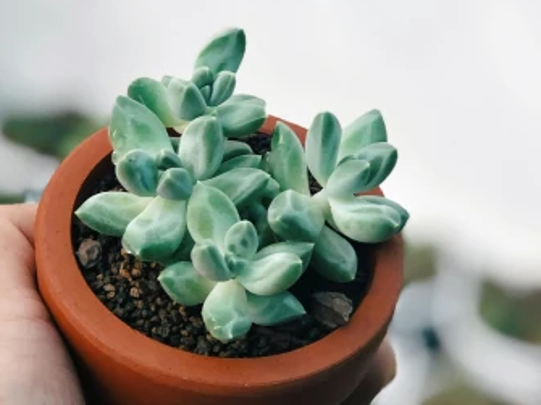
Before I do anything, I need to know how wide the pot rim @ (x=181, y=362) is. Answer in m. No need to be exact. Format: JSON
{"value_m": 0.06}
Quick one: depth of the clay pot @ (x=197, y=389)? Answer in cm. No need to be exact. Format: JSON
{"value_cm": 33}
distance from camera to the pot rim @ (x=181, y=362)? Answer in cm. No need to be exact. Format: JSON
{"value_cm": 33}
